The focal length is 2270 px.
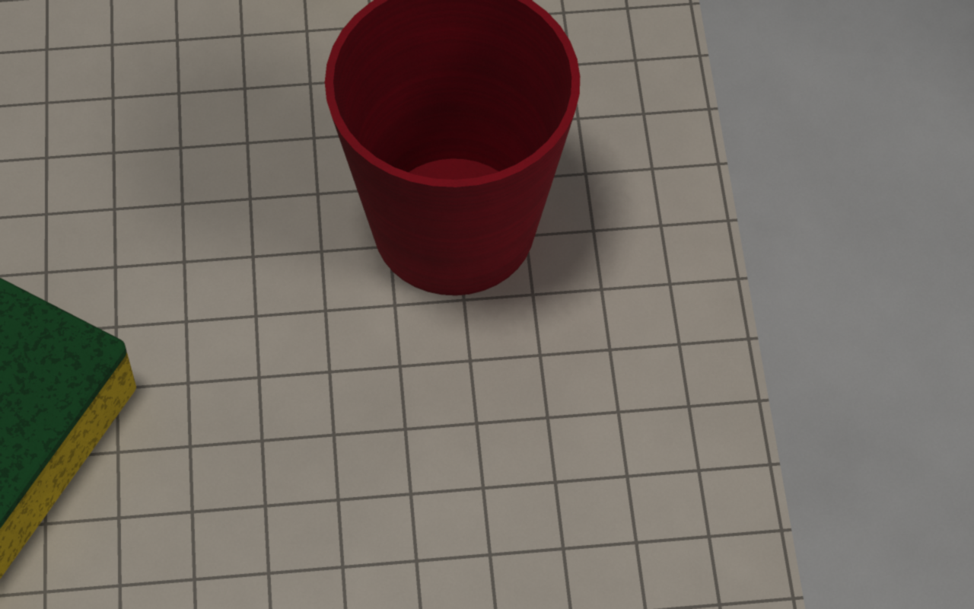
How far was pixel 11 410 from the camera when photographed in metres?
0.790

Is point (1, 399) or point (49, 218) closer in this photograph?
point (1, 399)

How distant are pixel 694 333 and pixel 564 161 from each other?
0.295 feet

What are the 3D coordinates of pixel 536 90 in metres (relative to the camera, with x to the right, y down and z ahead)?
(0.018, -0.078, 0.826)

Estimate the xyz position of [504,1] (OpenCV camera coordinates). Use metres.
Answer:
(0.006, -0.108, 0.807)

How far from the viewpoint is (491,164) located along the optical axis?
0.876 metres

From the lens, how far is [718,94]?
0.901 meters

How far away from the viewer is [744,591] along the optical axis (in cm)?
79.5

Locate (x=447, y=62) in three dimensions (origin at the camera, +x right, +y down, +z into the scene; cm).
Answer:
(-1.4, -8.9, 83.7)

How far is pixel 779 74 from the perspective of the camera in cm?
90.6

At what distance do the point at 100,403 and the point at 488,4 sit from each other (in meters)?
0.198

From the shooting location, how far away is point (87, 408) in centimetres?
79.6

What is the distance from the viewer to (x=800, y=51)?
91.2 cm

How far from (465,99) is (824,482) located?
0.640 ft

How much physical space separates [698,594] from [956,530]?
9.6 centimetres

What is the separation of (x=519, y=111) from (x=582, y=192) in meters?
0.051

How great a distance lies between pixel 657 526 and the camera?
31.76 inches

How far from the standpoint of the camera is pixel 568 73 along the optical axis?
0.790 metres

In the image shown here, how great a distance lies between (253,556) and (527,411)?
4.45 inches

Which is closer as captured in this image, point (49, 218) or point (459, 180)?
point (459, 180)
